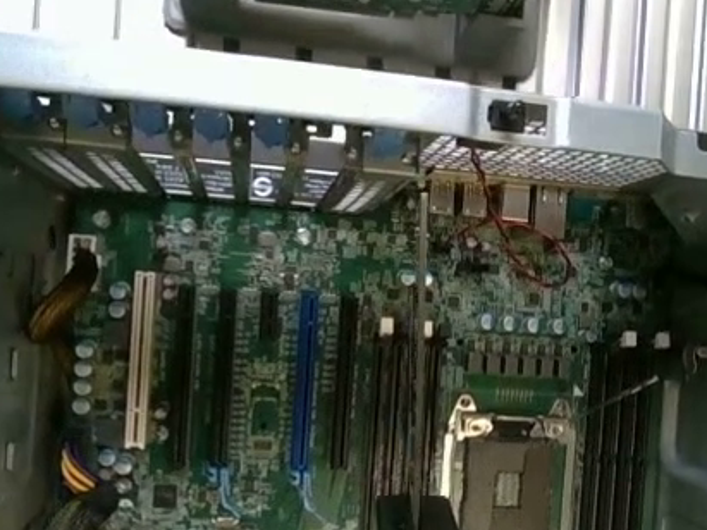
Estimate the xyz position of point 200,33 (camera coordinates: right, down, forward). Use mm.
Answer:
(-81, -123, 372)

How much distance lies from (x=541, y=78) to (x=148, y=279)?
249 mm

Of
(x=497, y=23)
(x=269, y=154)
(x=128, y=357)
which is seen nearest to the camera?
(x=269, y=154)

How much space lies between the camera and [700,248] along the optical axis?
36.3cm

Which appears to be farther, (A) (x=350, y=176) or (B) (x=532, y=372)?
(B) (x=532, y=372)

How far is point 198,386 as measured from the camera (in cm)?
34.3

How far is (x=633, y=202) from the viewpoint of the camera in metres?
0.360

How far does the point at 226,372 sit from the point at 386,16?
0.673 feet

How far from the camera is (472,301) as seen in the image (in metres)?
0.368

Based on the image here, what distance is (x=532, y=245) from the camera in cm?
37.6

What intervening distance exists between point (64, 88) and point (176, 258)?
157 mm

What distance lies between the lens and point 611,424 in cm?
37.5

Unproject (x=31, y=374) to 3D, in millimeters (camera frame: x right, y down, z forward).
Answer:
(-144, 49, 300)

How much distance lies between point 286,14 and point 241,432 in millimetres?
222

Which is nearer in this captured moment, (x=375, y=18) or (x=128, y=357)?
(x=128, y=357)

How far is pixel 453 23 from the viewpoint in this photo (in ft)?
1.274

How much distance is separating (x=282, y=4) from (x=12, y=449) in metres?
0.254

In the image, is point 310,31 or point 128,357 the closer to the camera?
point 128,357

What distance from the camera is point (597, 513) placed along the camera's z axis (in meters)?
0.370

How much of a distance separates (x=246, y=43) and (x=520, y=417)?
0.827ft

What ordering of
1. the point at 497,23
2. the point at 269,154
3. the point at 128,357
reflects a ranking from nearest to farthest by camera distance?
the point at 269,154 → the point at 128,357 → the point at 497,23

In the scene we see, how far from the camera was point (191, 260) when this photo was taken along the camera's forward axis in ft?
1.136

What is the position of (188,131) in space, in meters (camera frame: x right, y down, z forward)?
(-0.057, -0.045, 0.238)
